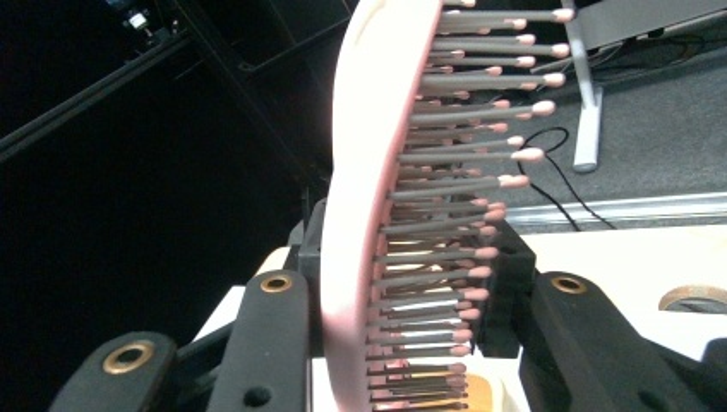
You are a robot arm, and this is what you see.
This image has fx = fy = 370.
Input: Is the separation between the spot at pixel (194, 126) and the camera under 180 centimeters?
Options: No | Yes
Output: Yes
